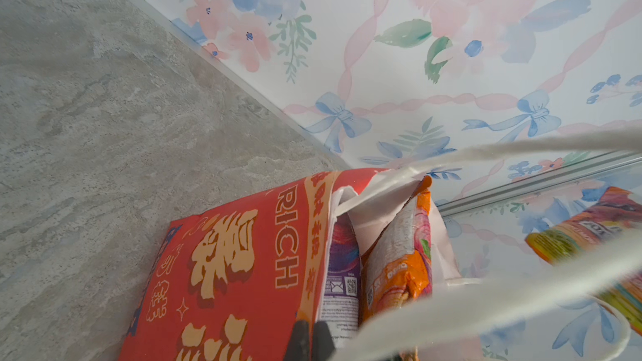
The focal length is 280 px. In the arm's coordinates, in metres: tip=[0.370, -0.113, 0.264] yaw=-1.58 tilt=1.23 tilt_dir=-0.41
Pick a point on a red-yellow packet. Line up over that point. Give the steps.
Red-yellow packet: at (396, 263)
Spot straight below the gripper: (258, 343)
Error right in the picture ≈ 0.058 m
Error up in the picture ≈ 0.035 m
Picture right, in the arm's axes = (cos(yaw), sin(yaw)) = (cos(-1.58), sin(-1.58)) = (-0.009, -1.000)
Picture up, in the arm's axes = (-sin(yaw), cos(yaw)) = (1.000, -0.009)
Move = error right × picture right + error up × picture up = 0.058 × (-0.009, -1.000) + 0.035 × (1.000, -0.009) = (0.034, -0.058) m
Goal = tip + move = (0.370, -0.113) + (0.034, -0.058) = (0.404, -0.171) m
Distance to move = √(0.034² + (-0.058)²) = 0.067 m
Lined up before moving (within 0.02 m)? 0.067 ≥ 0.02, so no
